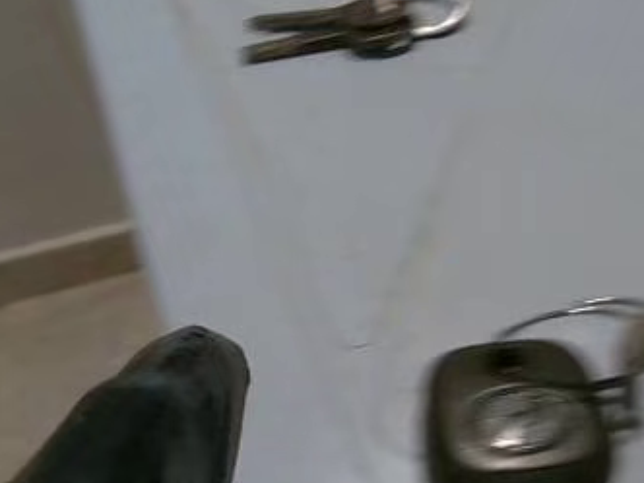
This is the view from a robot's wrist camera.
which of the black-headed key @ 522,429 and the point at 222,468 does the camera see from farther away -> the black-headed key @ 522,429
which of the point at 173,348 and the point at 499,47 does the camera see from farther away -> the point at 499,47
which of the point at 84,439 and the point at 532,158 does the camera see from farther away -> the point at 532,158
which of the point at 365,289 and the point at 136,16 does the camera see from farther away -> the point at 136,16
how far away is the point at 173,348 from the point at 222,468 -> 1.6 cm
